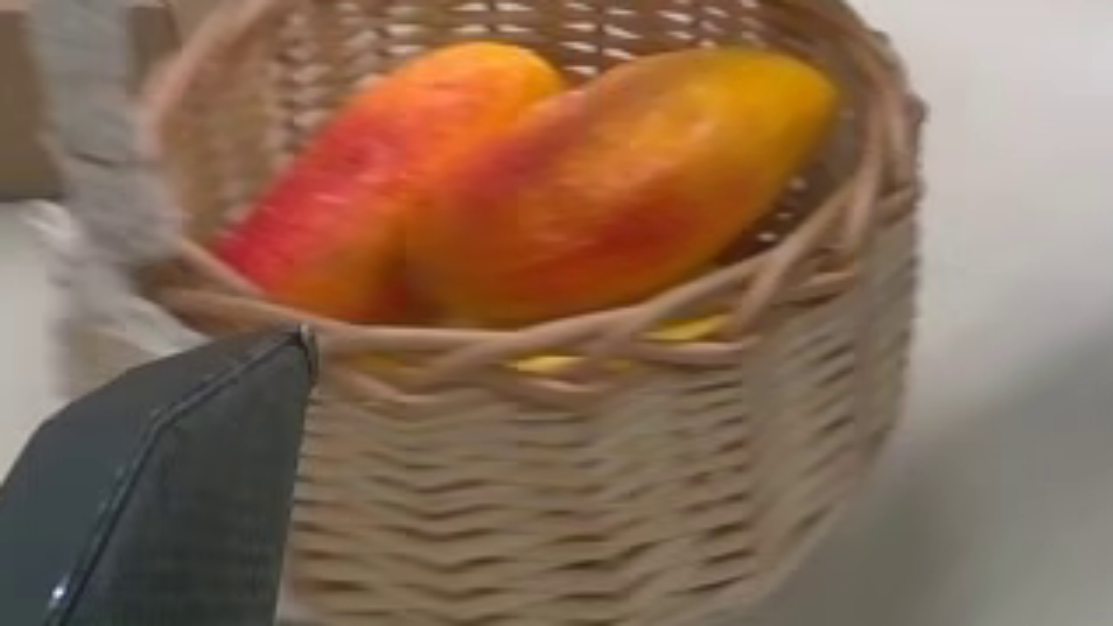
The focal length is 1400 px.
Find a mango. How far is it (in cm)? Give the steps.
Location: (624, 183)
Endpoints: (413, 285), (830, 88)
Span in pixels = √((830 - 413)² + (285 - 88)²) = 461 px
Actual span ≈ 11.3 cm
Distance from the camera = focal length × actual span / span in pixels = 1400 × 11.3 / 461 = 34.3 cm
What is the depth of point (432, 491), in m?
0.281
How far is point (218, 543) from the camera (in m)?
0.079
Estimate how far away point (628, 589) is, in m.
0.307
